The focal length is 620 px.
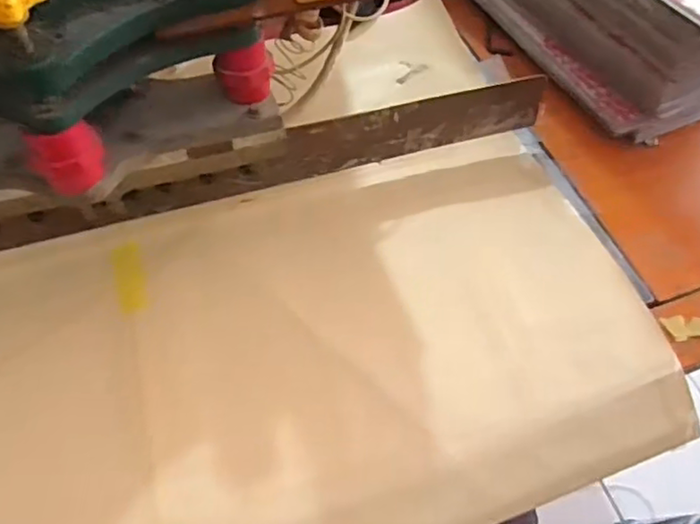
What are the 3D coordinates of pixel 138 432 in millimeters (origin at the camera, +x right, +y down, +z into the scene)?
(-136, 108, 424)

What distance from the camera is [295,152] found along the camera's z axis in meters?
0.491

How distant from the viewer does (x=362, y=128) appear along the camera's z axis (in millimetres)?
496

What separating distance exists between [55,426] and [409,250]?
0.902ft

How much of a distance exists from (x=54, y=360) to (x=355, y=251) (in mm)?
230

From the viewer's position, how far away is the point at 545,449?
43.1 cm

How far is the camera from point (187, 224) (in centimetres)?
51.5

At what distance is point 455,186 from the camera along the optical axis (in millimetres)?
532

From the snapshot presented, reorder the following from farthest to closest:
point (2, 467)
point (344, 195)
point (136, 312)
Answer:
point (344, 195) > point (136, 312) > point (2, 467)

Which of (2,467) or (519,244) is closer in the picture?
(2,467)

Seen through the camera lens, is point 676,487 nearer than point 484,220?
No

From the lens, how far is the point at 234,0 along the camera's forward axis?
37.3cm

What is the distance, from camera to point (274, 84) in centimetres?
46.1

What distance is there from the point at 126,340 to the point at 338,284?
0.158 metres

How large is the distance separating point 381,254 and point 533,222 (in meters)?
0.131

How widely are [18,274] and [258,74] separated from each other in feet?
0.829

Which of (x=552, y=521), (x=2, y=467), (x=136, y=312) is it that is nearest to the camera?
(x=2, y=467)

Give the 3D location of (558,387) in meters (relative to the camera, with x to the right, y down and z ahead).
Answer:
(0.148, 0.088, 0.443)

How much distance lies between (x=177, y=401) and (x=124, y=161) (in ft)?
0.536

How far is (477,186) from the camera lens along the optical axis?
20.97 inches

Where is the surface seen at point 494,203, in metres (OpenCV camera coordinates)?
(0.124, -0.051, 0.522)

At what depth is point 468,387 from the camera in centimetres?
43.8

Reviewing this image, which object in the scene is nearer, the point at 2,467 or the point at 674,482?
the point at 2,467
